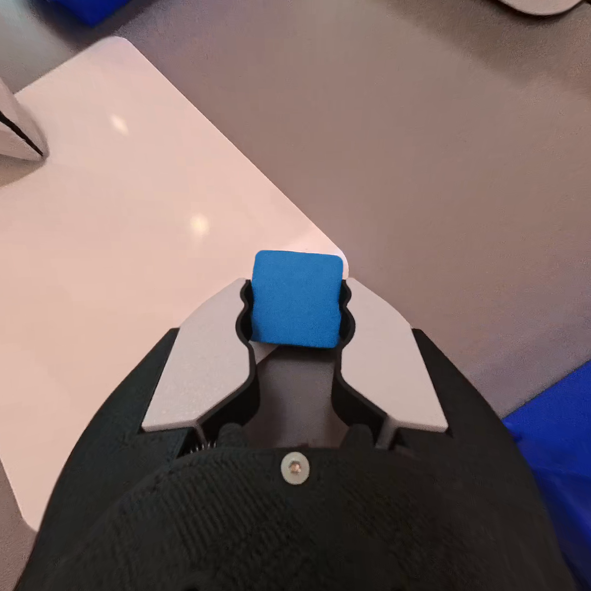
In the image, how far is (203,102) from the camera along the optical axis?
203 mm

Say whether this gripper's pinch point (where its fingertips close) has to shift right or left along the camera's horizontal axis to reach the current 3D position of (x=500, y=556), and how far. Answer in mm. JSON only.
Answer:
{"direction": "right", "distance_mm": 32}

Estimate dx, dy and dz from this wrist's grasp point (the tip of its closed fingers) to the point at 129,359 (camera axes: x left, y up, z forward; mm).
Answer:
(102, -47, 7)

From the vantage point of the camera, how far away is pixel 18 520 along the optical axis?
0.13 m

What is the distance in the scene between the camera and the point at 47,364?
0.508 ft

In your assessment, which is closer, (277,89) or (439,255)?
(439,255)

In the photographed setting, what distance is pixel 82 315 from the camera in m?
0.16

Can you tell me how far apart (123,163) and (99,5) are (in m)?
0.18

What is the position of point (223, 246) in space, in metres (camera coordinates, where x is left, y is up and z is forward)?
(0.048, 0.033, 0.167)

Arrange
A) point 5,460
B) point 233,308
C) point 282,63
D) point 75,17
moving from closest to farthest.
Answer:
point 233,308 → point 5,460 → point 282,63 → point 75,17

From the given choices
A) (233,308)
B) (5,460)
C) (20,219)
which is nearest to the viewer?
(233,308)

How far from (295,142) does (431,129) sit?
99 mm

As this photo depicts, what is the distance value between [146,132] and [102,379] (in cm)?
18.8

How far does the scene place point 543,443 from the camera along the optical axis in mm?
93

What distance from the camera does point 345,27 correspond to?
0.21m

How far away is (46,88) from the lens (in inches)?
8.63

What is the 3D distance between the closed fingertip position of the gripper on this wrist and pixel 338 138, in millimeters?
120

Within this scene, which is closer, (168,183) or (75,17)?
(168,183)

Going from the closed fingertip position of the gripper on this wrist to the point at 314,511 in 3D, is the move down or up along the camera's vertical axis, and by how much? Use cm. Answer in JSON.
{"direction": "down", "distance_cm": 4.6}

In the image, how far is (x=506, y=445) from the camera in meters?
0.06

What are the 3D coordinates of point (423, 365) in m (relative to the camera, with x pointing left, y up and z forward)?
(-0.040, -0.022, 0.078)

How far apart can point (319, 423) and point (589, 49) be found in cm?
33.3

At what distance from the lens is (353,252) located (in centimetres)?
16.0

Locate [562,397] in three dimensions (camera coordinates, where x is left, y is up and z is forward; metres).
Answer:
(-0.123, -0.047, 0.115)

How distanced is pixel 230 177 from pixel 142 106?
0.11m

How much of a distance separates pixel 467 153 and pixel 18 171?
34.0cm
